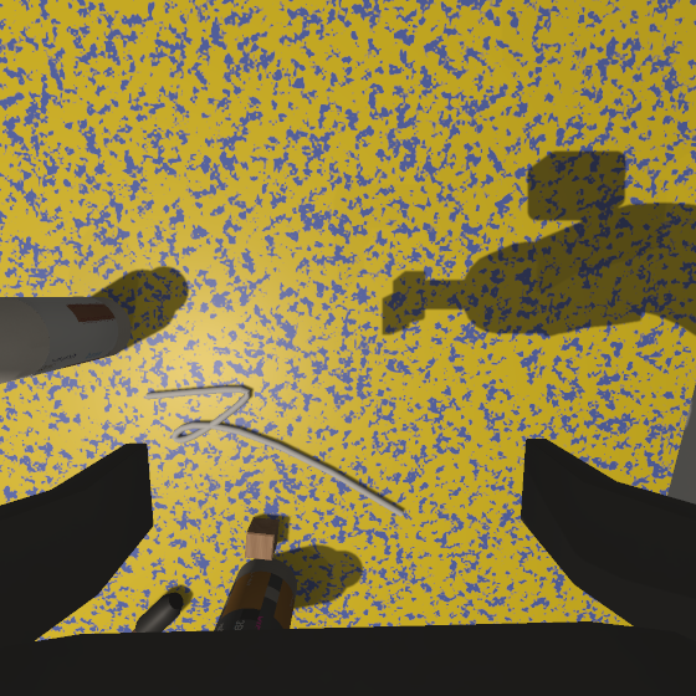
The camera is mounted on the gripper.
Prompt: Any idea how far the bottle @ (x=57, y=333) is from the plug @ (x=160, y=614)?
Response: Around 21.7 cm, point to point.

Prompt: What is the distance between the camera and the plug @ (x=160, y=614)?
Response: That's 27.6 cm.

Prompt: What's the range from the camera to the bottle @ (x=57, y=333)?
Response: The camera is 20.0 cm from the bottle @ (x=57, y=333).

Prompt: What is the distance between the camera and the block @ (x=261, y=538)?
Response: 26.6 cm.

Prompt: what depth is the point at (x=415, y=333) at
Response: 26.4 cm or so.

